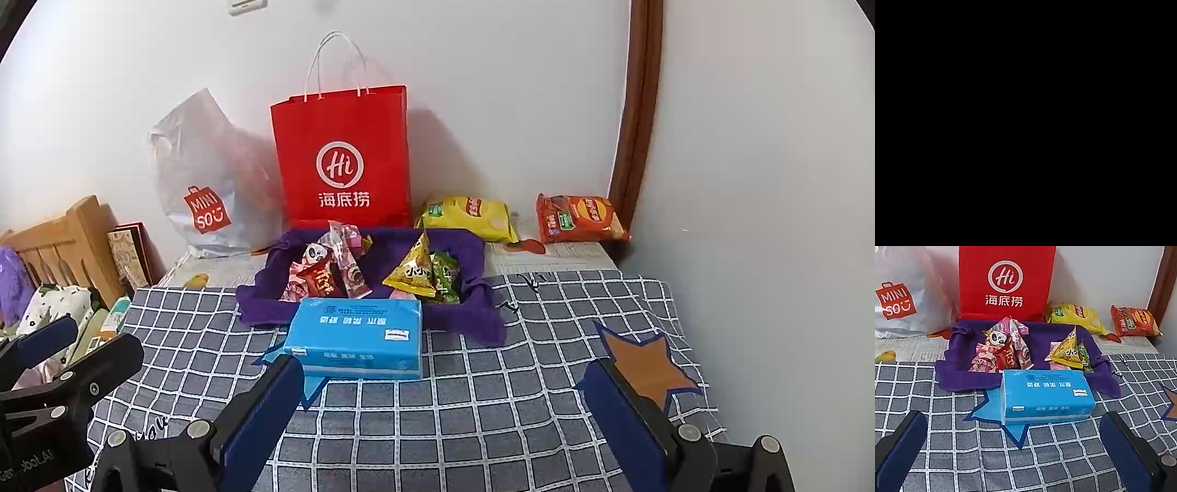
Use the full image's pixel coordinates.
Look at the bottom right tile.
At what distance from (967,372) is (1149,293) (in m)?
0.723

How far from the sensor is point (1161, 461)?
7.0 centimetres

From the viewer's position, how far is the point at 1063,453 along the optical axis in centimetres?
35.0

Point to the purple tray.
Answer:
(959, 378)

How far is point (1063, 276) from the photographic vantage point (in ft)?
2.131

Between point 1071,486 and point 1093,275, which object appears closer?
point 1071,486

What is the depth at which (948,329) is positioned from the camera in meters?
0.578

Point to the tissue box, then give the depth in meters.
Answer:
[1047,397], 0.367 meters

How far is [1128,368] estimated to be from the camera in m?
0.543

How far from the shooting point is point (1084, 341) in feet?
1.882

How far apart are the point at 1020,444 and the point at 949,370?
18.6 cm

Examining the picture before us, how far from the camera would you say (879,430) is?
0.320 m

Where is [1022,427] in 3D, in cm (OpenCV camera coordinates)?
(-0.5, 10.1, 38.2)

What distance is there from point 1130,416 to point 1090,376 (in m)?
0.121

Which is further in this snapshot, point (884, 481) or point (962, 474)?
point (962, 474)

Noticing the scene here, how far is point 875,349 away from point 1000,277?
1.186ft

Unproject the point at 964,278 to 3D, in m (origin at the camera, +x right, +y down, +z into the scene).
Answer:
(-0.146, -0.217, 0.497)

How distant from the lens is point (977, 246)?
0.449 meters

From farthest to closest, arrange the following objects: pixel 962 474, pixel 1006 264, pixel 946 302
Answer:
pixel 946 302
pixel 1006 264
pixel 962 474
